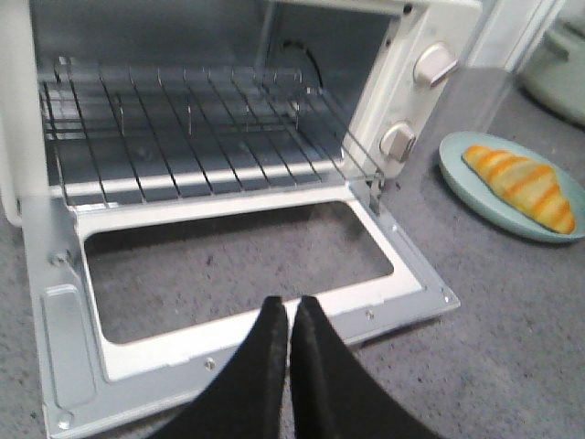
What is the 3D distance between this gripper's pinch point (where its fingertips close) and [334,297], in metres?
0.213

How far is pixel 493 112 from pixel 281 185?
51.3 centimetres

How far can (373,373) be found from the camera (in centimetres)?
32.2

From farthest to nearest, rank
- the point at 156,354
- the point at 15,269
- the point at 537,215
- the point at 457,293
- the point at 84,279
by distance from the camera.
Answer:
the point at 537,215, the point at 457,293, the point at 15,269, the point at 84,279, the point at 156,354

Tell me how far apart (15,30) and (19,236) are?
0.535 ft

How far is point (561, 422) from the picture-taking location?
0.331 metres

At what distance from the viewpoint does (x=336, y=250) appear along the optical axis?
1.340 feet

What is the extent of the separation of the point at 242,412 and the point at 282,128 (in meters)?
0.460

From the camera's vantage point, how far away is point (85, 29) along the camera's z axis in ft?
1.515

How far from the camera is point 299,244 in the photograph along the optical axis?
1.323ft

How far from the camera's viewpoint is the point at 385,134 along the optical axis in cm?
43.0

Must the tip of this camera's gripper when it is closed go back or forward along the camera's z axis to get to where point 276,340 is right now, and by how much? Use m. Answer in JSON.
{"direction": "back", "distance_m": 0.028}

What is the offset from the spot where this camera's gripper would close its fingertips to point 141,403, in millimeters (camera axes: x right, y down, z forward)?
(-78, 72, 119)

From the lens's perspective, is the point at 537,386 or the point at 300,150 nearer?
the point at 537,386

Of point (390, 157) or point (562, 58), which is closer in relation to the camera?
point (390, 157)

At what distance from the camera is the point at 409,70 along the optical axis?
0.387m

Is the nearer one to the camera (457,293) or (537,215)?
(457,293)

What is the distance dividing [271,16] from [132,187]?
307 millimetres

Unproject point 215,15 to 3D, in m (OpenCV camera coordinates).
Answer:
(-0.089, -0.213, 0.520)

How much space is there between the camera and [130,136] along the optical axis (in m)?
0.428

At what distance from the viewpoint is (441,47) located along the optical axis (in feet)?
1.254

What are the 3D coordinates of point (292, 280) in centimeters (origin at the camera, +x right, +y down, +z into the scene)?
(-0.1, 6.5, 36.9)

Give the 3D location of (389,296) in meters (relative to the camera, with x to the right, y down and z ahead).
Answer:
(0.073, 0.072, 0.340)

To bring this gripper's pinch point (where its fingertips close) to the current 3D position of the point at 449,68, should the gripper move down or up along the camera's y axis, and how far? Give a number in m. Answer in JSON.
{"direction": "up", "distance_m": 0.144}

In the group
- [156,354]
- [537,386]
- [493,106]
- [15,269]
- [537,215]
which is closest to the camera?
[156,354]

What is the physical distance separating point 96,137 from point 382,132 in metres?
0.265

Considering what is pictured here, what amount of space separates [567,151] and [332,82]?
45.0cm
